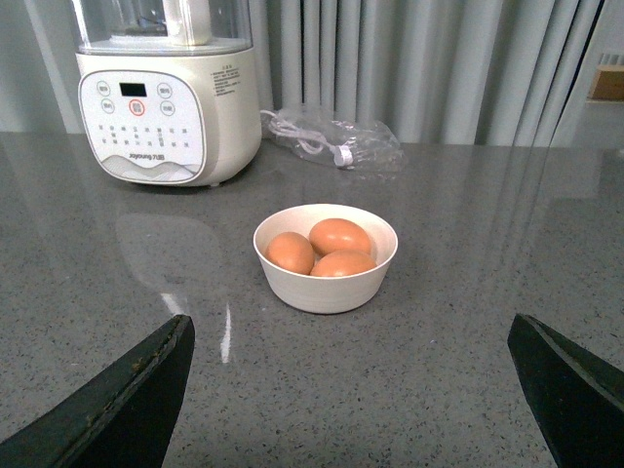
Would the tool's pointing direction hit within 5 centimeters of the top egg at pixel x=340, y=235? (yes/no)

No.

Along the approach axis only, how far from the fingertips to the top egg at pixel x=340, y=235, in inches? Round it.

Looks like 9 inches.

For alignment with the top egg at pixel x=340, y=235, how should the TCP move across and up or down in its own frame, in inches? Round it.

You'd move 1 inch right and 4 inches down.

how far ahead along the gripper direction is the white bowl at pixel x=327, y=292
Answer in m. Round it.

Still 0.15 meters.

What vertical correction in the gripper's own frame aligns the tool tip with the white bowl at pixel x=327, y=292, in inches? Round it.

Move the gripper 4 inches down.

